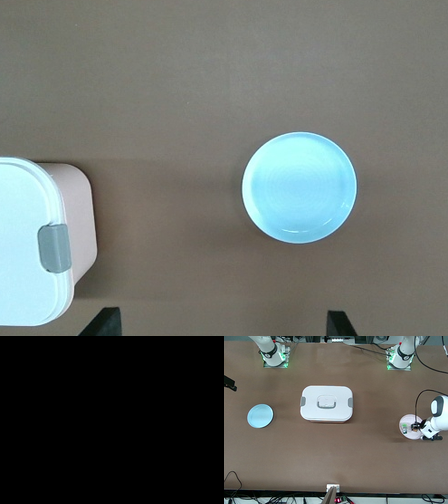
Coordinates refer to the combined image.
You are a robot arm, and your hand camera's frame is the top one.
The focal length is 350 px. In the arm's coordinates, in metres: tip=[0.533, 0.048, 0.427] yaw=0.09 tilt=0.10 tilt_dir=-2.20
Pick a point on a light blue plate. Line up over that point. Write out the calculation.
Light blue plate: pixel (299, 188)
Spot straight below the gripper: (257, 178)
Error right in the image ~ 0.070 m
Error up in the image ~ -0.017 m
Image right, in the arm's axes = (cos(yaw), sin(yaw)) = (cos(0.09), sin(0.09)) = (0.996, 0.090)
Image up, in the arm's axes = (-sin(yaw), cos(yaw)) = (-0.090, 0.996)
Move = error right * image right + error up * image up = 0.070 * (0.996, 0.090) + (-0.017) * (-0.090, 0.996) = (0.071, -0.011) m
New position = tip + move = (0.533, 0.048) + (0.071, -0.011) = (0.604, 0.037) m
Distance to move = sqrt(0.071**2 + (-0.011)**2) = 0.072 m
Already lined up (within 0.02 m)? 0.072 >= 0.02, so no
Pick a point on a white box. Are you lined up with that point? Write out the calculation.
White box: pixel (4, 243)
Spot straight below the gripper: (257, 178)
Error right in the image ~ -0.332 m
Error up in the image ~ -0.065 m
Image right, in the arm's axes = (cos(yaw), sin(yaw)) = (cos(0.09), sin(0.09)) = (0.996, 0.090)
Image up, in the arm's axes = (-sin(yaw), cos(yaw)) = (-0.090, 0.996)
Move = error right * image right + error up * image up = -0.332 * (0.996, 0.090) + (-0.065) * (-0.090, 0.996) = (-0.325, -0.095) m
New position = tip + move = (0.533, 0.048) + (-0.325, -0.095) = (0.208, -0.047) m
Distance to move = sqrt((-0.325)**2 + (-0.095)**2) = 0.339 m
Lined up (within 0.02 m)? 0.339 >= 0.02, so no
